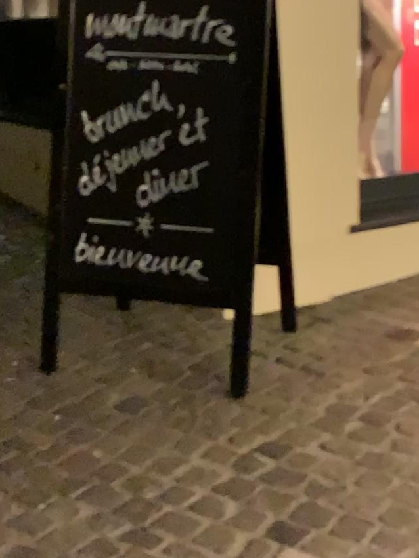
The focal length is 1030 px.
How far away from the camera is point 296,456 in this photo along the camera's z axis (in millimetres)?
2743

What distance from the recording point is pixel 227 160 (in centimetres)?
302

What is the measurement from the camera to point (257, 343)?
3.57 m

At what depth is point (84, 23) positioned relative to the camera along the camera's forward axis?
10.4 feet

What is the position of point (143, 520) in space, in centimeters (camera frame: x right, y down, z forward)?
(-15, 55, 246)

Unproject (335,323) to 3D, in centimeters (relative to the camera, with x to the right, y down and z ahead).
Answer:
(46, 16, 374)

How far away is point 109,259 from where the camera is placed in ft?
10.5

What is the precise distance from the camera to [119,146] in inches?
125

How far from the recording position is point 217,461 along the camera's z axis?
273cm

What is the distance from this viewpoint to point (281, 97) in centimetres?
368

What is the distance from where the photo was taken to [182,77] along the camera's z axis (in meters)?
3.05
